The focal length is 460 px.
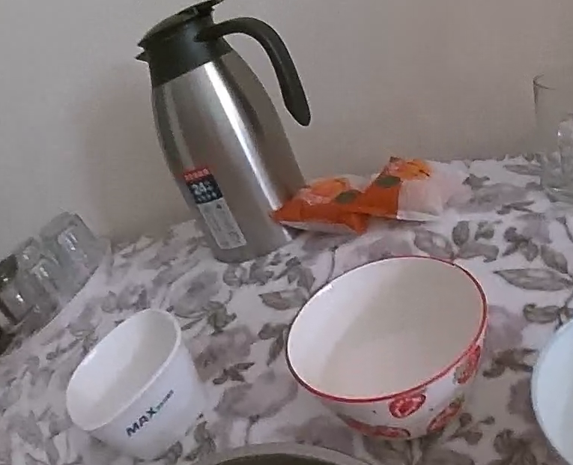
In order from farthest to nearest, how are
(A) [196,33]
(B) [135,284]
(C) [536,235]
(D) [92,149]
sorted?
1. (D) [92,149]
2. (B) [135,284]
3. (A) [196,33]
4. (C) [536,235]

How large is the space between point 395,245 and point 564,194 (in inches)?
6.62

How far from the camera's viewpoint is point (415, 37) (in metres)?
0.497

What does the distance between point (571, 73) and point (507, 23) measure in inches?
3.76

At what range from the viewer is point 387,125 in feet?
1.840

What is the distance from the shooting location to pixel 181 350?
1.028ft

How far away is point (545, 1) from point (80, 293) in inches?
27.69

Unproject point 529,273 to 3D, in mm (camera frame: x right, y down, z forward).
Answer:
(180, 25, 310)

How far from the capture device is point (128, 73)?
62.6 cm

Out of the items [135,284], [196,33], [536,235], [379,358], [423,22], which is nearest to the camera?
[379,358]

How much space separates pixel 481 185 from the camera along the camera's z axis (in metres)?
0.451

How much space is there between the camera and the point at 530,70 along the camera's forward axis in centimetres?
46.7

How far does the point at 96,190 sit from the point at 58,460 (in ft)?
1.578

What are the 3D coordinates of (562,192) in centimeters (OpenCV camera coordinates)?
(24.9, -5.0, 37.6)

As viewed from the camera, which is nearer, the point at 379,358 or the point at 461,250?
the point at 379,358

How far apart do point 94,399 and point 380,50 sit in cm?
46.8

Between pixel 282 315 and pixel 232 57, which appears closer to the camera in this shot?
pixel 282 315

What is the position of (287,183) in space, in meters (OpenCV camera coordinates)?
(-0.001, -0.052, 0.492)

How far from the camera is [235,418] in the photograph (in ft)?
1.009

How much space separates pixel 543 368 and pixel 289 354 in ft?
0.447

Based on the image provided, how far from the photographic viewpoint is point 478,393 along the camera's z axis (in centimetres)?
24.2

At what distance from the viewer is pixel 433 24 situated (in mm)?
483

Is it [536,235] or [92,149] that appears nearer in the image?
[536,235]
